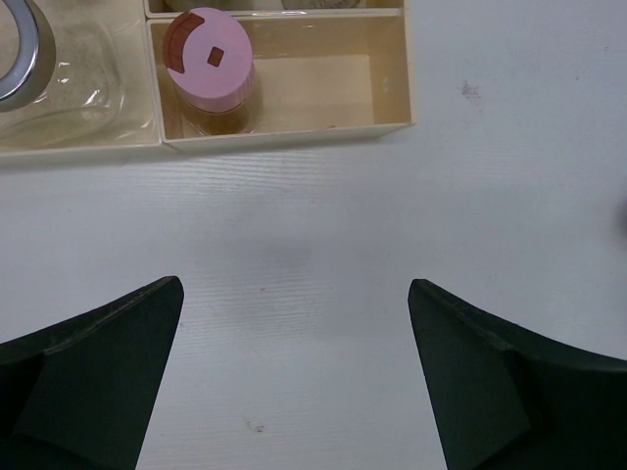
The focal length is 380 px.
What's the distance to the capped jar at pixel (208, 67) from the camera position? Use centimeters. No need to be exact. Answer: 20cm from the camera.
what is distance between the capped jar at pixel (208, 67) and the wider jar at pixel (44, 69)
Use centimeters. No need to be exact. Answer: The distance is about 9cm.
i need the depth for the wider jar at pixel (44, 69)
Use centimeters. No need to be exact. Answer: Its depth is about 20cm.
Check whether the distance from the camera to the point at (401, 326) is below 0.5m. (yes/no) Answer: Yes.
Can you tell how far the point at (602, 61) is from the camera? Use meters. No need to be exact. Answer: Somewhere near 0.35m.
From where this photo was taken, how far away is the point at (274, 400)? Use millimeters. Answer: About 344mm from the camera.
